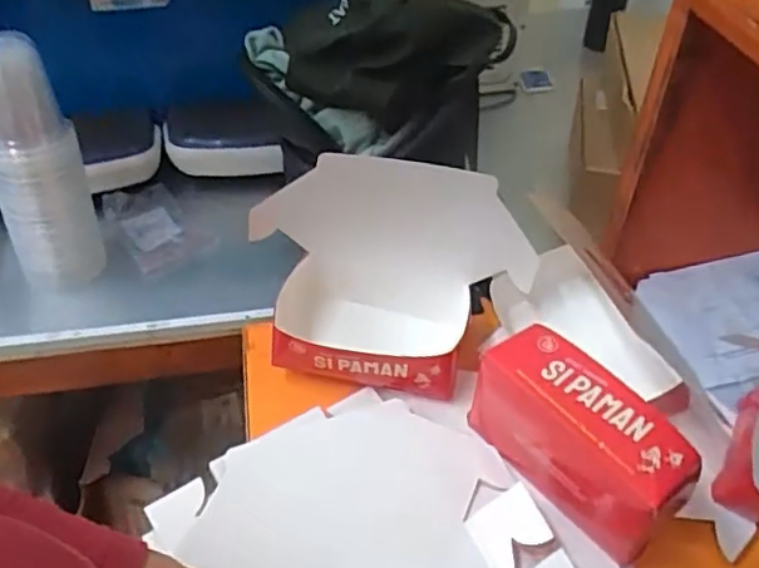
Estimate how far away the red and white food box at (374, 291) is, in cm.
68.2
